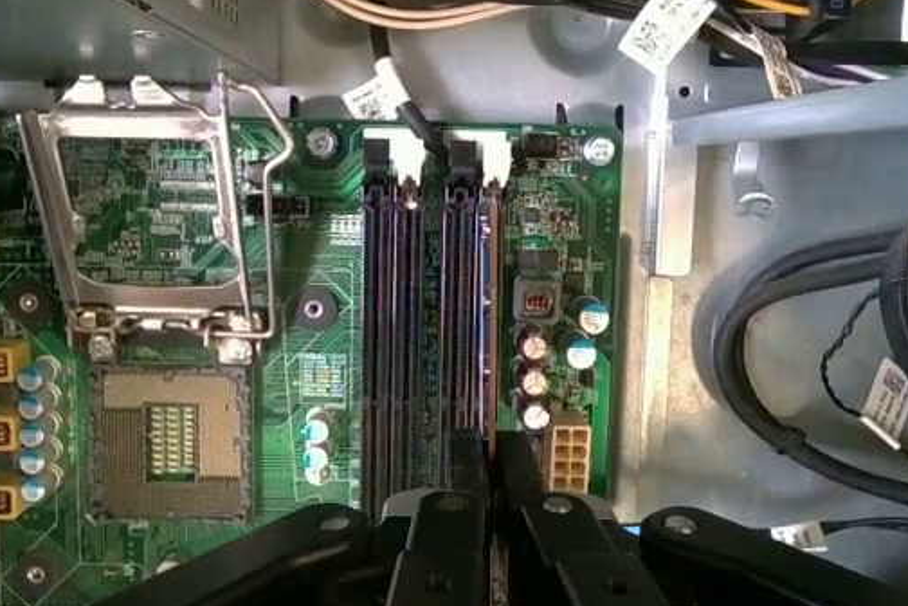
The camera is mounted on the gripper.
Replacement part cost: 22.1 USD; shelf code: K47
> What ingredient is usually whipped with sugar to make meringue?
Egg whites
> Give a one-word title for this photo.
Motherboard
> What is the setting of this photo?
It shows the inside of an open metal computer case.
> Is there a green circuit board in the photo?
Yes, there is.
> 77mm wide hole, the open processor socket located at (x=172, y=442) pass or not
yep
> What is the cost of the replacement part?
22.1 USD
